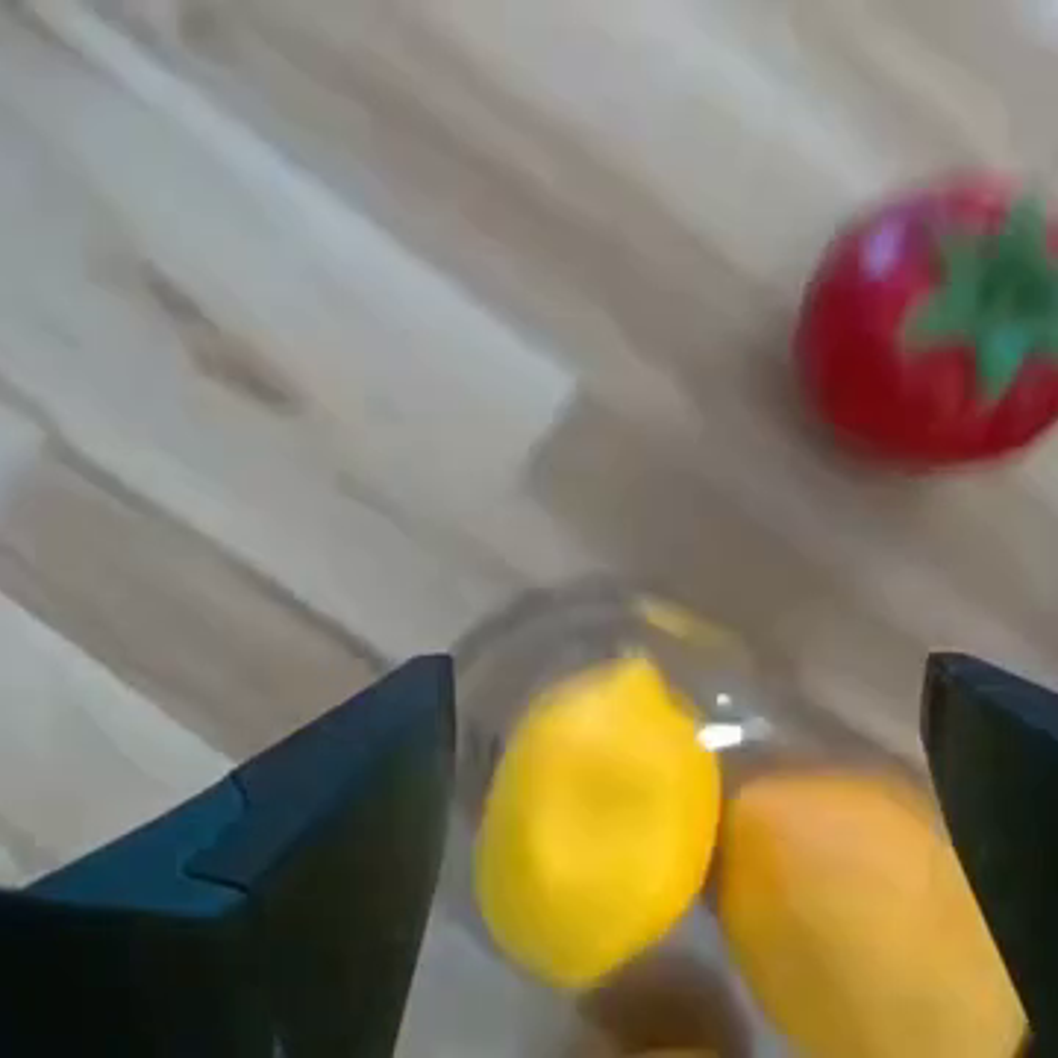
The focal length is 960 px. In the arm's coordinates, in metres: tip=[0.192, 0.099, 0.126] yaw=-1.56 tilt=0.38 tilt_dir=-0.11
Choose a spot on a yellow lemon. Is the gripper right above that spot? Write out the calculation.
Yellow lemon: at (595, 839)
Going straight down, the gripper lands at: (632, 613)
Error right in the picture ≈ -0.011 m
Error up in the picture ≈ -0.043 m
Picture right, in the arm's axes = (cos(yaw), sin(yaw)) = (cos(-1.56), sin(-1.56)) = (0.011, -1.000)
Picture up, in the arm's axes = (-sin(yaw), cos(yaw)) = (1.000, 0.011)
Move = error right * picture right + error up * picture up = -0.011 * (0.011, -1.000) + (-0.043) * (1.000, 0.011) = (-0.043, 0.011) m
Target = tip + move = (0.192, 0.099) + (-0.043, 0.011) = (0.149, 0.110) m
Distance to move = sqrt((-0.043)^2 + 0.011^2) = 0.044 m
Lined up (within 0.02 m)? 0.044 >= 0.02, so no
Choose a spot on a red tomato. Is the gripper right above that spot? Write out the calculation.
Red tomato: at (956, 304)
Going straight down, the gripper lands at: (632, 613)
Error right in the picture ≈ 0.065 m
Error up in the picture ≈ 0.068 m
Picture right, in the arm's axes = (cos(yaw), sin(yaw)) = (cos(-1.56), sin(-1.56)) = (0.011, -1.000)
Picture up, in the arm's axes = (-sin(yaw), cos(yaw)) = (1.000, 0.011)
Move = error right * picture right + error up * picture up = 0.065 * (0.011, -1.000) + 0.068 * (1.000, 0.011) = (0.069, -0.064) m
Target = tip + move = (0.192, 0.099) + (0.069, -0.064) = (0.261, 0.035) m
Distance to move = sqrt(0.069^2 + (-0.064)^2) = 0.094 m
Lined up (within 0.02 m)? 0.094 >= 0.02, so no
